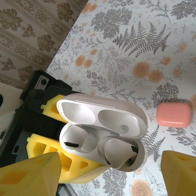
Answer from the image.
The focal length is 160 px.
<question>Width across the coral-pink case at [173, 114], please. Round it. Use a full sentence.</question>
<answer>The width across the coral-pink case at [173, 114] works out to 6 centimeters.</answer>
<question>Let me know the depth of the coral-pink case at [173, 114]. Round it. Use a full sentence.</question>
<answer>From the lens, the coral-pink case at [173, 114] is about 28 centimeters away.</answer>
